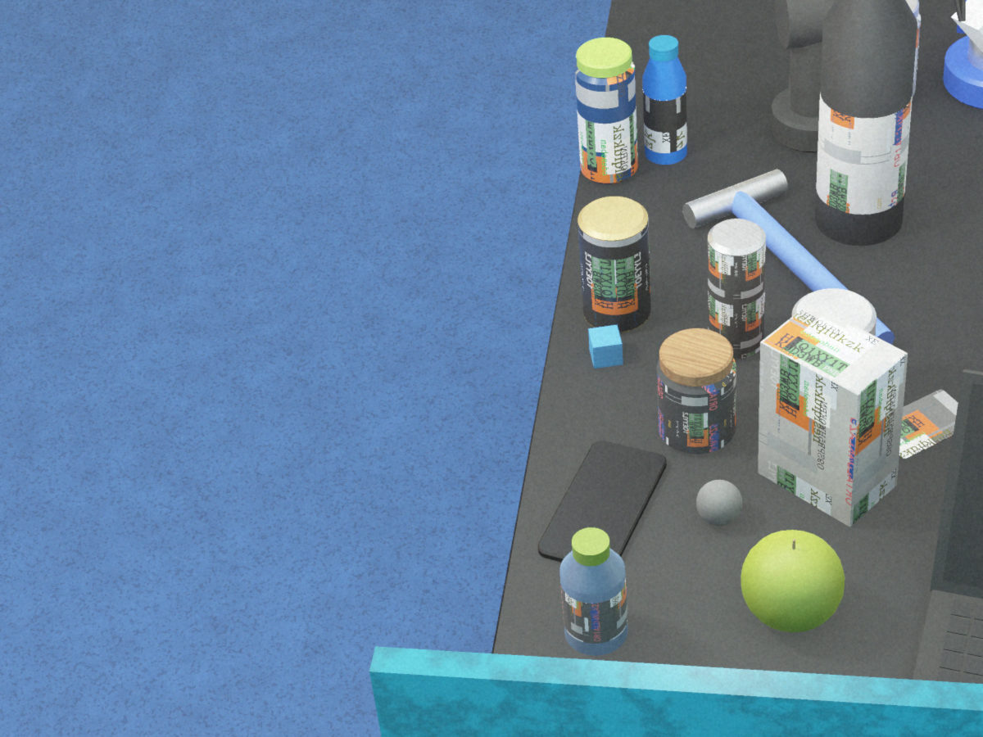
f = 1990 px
- range offset pixel (523, 47) behind the bottle near (594, 594): 1.92 m
- the jar near (606, 110) depth estimate: 2.04 m
- the can near (737, 284) range from camera: 1.82 m
- pixel (651, 45)-pixel (56, 659) closer to camera: pixel (651, 45)
